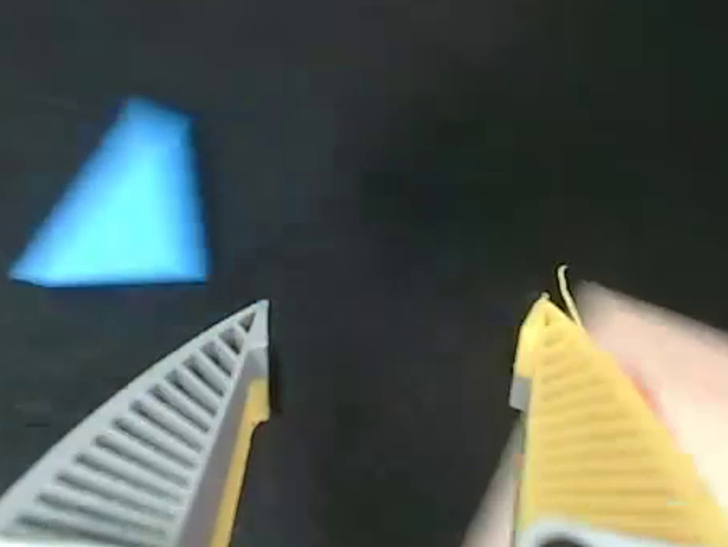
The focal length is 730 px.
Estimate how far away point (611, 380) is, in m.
0.104
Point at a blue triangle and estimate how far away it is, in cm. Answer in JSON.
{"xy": [125, 212], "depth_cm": 15.2}
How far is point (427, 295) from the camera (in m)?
0.158
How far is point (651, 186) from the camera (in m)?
0.155
